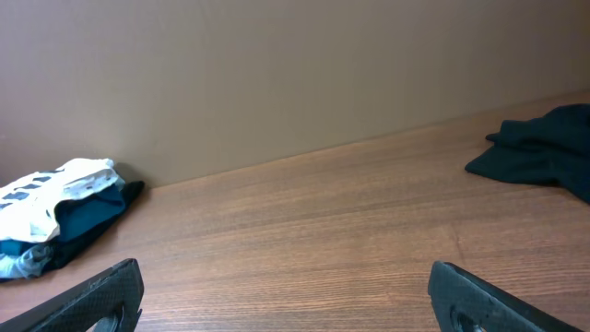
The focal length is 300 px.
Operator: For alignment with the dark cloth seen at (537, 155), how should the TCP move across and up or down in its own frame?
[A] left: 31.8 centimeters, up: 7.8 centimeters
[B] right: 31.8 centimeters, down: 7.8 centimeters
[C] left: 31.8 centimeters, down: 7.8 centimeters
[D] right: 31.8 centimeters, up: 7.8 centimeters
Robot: [B]
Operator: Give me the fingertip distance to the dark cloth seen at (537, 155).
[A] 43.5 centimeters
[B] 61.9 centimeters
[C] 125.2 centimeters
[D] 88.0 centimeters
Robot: [A]
